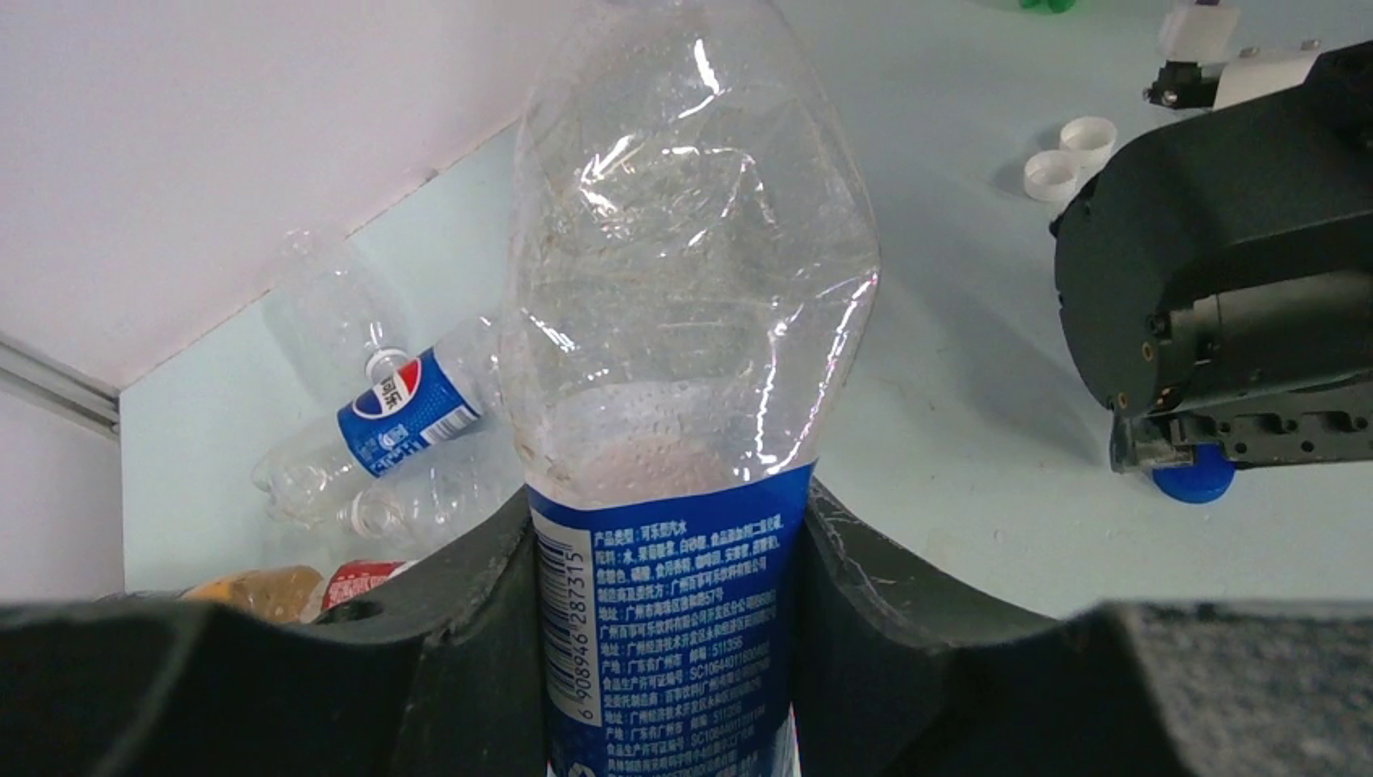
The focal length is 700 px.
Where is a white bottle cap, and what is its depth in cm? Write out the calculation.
Position in the image: (1051, 169)
Opposite edges: (1024, 176), (1077, 176)
Size in pixels = 1077 - 1024 = 53 px
Actual size ≈ 3.1 cm
Distance from the camera = focal length · actual size / size in pixels = 700 · 3.1 / 53 = 40.9 cm
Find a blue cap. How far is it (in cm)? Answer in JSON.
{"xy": [1194, 484], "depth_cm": 31.3}
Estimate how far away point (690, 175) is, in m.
0.092
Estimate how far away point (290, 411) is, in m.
0.553
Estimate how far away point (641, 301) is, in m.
0.090
